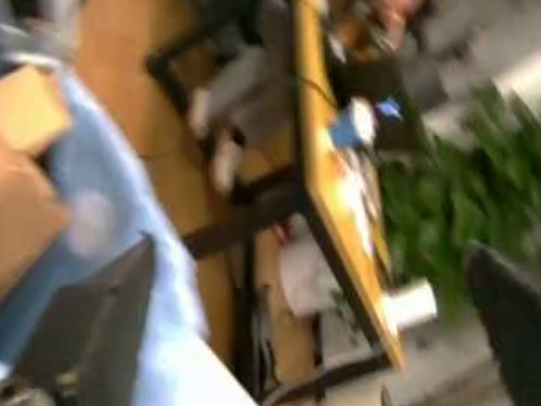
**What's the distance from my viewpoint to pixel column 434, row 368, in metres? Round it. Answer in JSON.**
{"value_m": 2.9}

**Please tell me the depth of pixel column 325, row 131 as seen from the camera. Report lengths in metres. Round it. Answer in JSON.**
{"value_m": 1.6}

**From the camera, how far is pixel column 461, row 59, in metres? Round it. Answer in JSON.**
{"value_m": 3.4}

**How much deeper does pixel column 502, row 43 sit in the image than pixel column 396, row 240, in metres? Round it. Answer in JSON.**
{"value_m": 0.7}

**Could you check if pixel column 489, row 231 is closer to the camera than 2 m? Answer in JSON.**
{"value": false}

